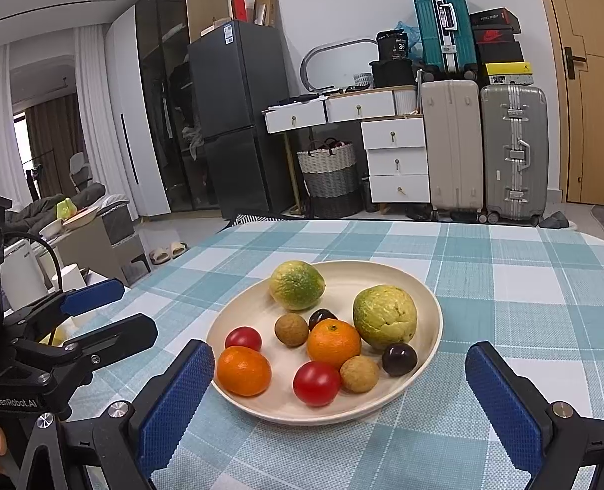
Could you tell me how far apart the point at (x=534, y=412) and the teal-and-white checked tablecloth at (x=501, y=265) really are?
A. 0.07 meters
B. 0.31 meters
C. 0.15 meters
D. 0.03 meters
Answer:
B.
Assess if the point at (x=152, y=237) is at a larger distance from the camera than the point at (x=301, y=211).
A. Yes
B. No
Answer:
A.
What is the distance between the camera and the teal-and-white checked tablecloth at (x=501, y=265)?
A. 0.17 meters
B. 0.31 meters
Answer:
B.
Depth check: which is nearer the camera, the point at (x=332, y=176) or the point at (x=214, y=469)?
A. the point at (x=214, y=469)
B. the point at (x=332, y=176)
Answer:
A.
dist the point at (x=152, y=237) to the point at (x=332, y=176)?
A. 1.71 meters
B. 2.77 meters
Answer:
A.
